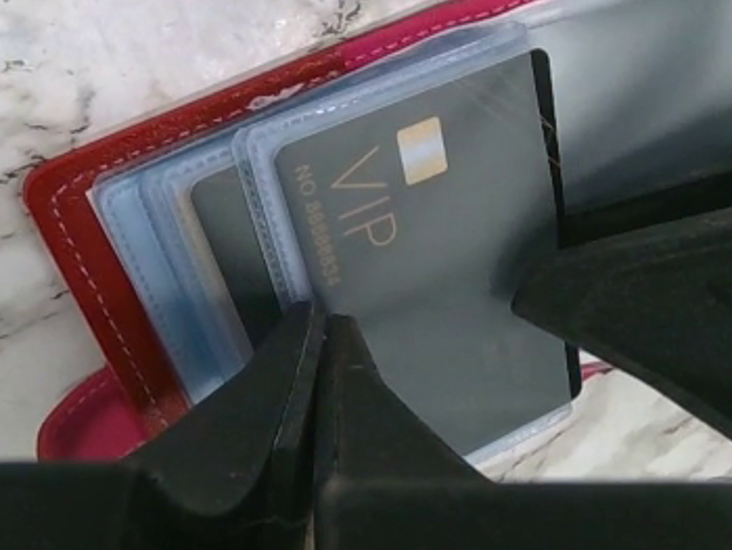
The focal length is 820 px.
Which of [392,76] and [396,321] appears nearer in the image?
[392,76]

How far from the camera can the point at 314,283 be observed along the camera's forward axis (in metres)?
0.150

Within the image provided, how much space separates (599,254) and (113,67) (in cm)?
8.9

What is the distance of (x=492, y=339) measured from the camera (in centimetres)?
17.4

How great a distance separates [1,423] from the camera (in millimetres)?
148

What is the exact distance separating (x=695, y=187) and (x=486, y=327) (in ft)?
0.164

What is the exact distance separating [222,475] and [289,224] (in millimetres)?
72

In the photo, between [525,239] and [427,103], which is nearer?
[427,103]

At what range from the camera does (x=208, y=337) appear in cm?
14.8

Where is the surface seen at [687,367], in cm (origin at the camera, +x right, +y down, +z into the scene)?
(5.8, 1.7, 15.0)

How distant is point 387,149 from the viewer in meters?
0.144

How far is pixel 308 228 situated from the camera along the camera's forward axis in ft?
0.473

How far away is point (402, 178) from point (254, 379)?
5.6cm

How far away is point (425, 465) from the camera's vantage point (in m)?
0.081

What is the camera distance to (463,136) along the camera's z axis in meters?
0.149

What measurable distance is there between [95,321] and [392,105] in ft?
0.208

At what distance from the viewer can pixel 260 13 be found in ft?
0.438

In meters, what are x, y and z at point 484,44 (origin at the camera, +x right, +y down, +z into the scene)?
(0.021, -0.041, 0.145)

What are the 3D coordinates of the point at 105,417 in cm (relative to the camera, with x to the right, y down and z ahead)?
(-4.9, 2.6, 15.3)

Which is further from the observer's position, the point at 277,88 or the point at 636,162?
the point at 636,162

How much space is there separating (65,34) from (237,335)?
5.9 centimetres
